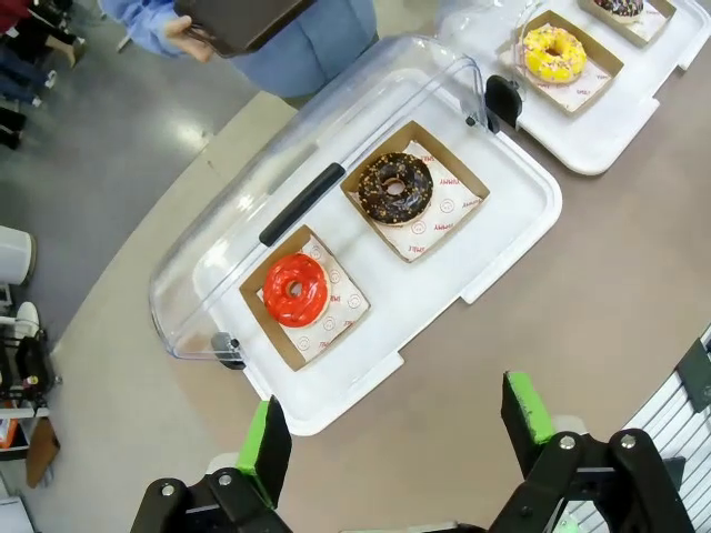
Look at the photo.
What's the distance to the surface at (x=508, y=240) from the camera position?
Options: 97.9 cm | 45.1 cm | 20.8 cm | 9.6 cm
45.1 cm
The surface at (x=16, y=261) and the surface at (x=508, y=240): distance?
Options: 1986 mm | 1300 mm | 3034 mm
3034 mm
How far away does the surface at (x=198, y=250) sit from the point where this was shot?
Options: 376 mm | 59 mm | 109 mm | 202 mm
376 mm
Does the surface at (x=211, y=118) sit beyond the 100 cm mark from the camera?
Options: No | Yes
Yes
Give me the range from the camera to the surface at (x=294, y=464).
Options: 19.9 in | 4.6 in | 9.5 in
19.9 in
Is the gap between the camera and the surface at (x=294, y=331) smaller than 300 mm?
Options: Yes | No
No
